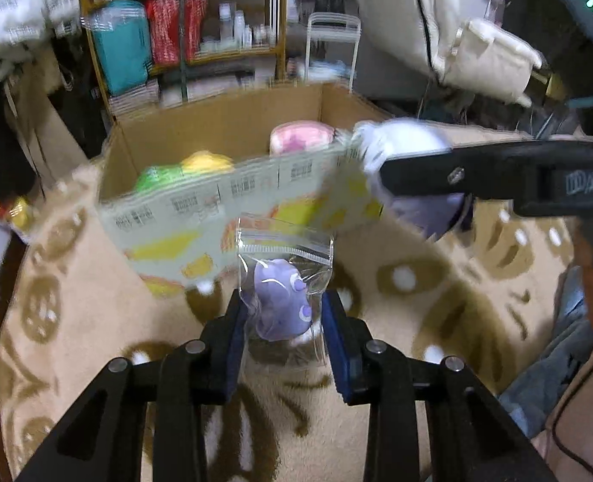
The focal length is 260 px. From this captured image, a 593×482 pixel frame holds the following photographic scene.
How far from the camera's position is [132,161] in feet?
0.798

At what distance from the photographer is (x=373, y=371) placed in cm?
7.5

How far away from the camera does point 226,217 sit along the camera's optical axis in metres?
0.186

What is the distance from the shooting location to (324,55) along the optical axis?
3.047 feet

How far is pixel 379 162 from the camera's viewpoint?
0.410 feet

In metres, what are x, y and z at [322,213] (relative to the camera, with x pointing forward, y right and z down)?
(0.236, 0.023, -0.025)

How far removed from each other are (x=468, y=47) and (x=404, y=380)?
88.4 cm

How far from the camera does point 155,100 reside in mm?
749

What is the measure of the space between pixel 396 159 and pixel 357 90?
1454 mm

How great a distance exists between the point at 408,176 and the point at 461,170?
2.9 centimetres

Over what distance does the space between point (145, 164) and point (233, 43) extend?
30.93 inches

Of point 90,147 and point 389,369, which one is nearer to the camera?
point 389,369

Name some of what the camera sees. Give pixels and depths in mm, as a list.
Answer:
- rug (417, 293): 253 mm
- small zip bag (285, 288): 136 mm

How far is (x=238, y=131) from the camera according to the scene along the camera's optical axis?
28.4 centimetres

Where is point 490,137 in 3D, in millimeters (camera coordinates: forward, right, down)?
(522, 520, -265)

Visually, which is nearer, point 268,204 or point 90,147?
point 268,204

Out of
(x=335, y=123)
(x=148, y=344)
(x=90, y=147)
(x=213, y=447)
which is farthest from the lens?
(x=90, y=147)

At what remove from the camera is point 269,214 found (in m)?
0.205
